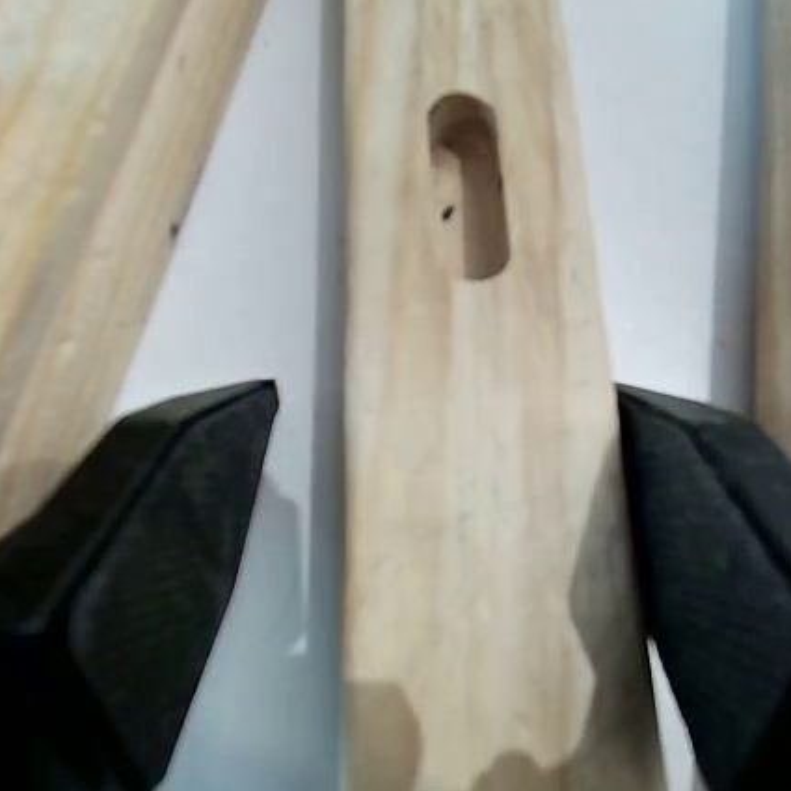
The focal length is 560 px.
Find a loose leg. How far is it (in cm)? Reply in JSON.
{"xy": [460, 650], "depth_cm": 7.6}
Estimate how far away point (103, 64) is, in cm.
9.9
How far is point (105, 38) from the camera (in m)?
0.10
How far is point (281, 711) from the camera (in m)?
0.10
